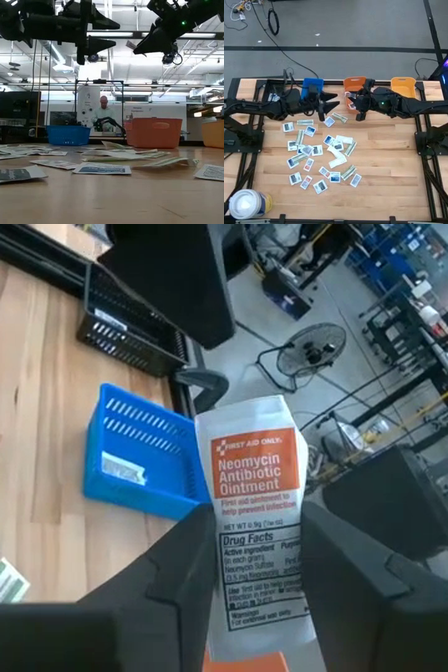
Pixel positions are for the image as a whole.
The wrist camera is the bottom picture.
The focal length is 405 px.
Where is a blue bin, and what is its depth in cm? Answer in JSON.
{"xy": [142, 454], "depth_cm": 45.9}
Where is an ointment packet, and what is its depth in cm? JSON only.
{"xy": [254, 517], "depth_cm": 9.6}
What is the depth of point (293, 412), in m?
2.994
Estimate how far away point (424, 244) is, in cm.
475.5
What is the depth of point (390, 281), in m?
5.019
